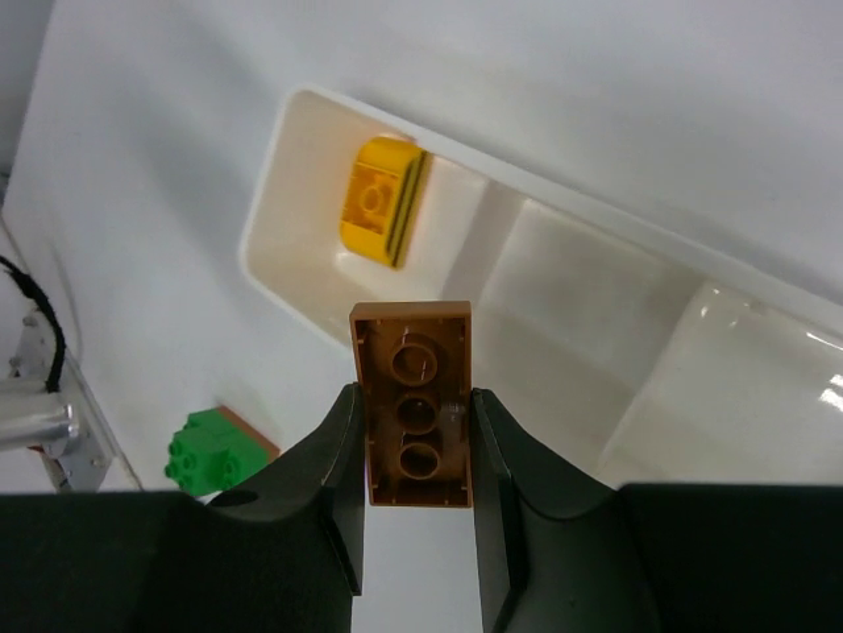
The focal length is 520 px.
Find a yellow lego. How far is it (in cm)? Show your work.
Pixel: (390, 168)
Edge pixels: (348, 190), (414, 208)
Apparent span = sqrt((414 - 348)**2 + (208 - 190)**2) = 68 px
Physical span ~ 3.5 cm
Distance from the camera = focal length * physical span / apparent span = 520 * 3.5 / 68 = 26.8 cm
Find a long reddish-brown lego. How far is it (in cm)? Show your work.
Pixel: (411, 346)
Edge pixels: (410, 302), (413, 504)
Apparent span = sqrt((413 - 410)**2 + (504 - 302)**2) = 202 px
Physical span ~ 5.8 cm
Distance from the camera = focal length * physical span / apparent span = 520 * 5.8 / 202 = 14.9 cm
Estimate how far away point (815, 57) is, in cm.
17.5
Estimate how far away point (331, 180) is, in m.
0.268
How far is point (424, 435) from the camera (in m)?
0.147
